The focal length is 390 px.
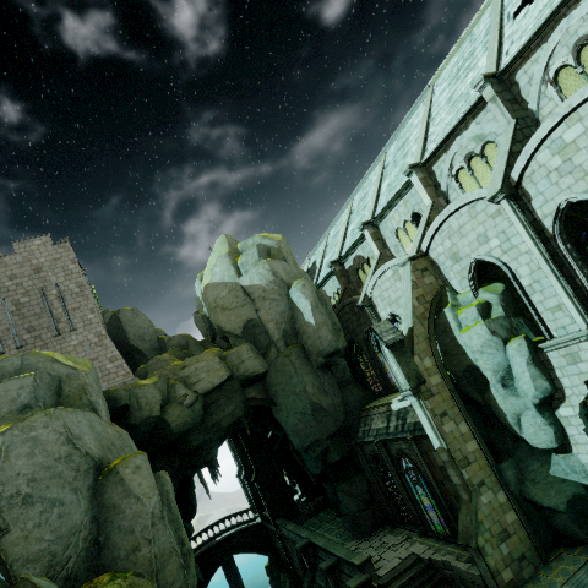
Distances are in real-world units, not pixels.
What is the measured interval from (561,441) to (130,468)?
1753cm

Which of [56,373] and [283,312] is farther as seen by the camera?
[283,312]

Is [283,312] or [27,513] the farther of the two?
[283,312]

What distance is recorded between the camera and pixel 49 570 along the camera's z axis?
421 inches

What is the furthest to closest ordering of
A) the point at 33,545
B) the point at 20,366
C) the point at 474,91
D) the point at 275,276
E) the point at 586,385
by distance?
the point at 275,276 > the point at 474,91 > the point at 586,385 > the point at 20,366 > the point at 33,545

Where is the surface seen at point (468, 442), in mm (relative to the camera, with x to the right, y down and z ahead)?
(7885, 6803, 17507)

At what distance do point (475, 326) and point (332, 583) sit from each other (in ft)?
57.8

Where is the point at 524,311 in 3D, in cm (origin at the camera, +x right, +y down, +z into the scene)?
(2012, 172, 3483)

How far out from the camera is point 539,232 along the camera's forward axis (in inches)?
611

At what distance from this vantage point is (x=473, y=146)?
2093 centimetres

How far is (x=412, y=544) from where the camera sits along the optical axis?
2120cm

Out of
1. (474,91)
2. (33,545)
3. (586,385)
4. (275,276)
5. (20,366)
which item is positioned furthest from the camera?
(275,276)

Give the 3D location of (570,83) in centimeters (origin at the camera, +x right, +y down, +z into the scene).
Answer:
(1526, -1149, 2316)

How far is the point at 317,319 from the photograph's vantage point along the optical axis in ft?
85.2

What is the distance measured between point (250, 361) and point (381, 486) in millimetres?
11745

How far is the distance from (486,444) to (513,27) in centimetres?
1935

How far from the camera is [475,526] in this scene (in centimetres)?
1605

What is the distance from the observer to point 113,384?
23924mm

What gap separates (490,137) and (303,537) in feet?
93.3

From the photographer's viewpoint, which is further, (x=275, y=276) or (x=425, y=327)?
(x=275, y=276)

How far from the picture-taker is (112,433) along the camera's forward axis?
48.8ft

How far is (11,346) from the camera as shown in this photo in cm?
2392

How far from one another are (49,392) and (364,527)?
20.9m
